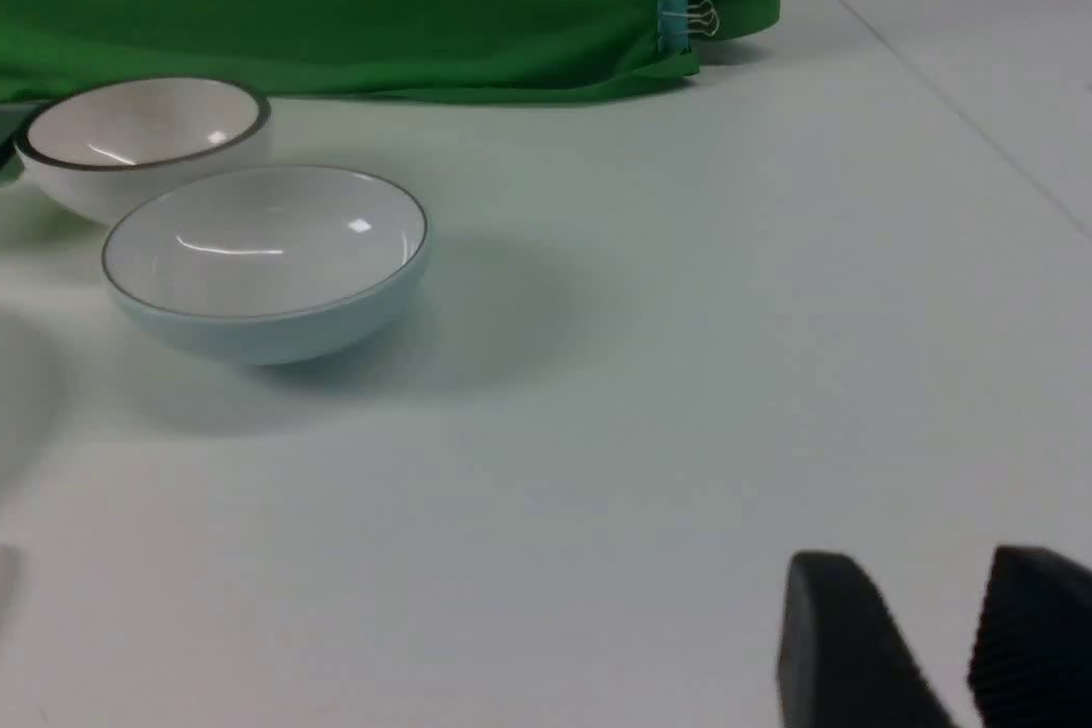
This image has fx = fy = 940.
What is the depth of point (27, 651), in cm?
27.2
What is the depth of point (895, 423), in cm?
36.1
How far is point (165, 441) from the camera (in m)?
0.345
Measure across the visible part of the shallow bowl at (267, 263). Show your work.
Actual span ≈ 12.4 cm
Edge pixels: (101, 265), (426, 265)
Span in the image = 426 - 101 = 325 px
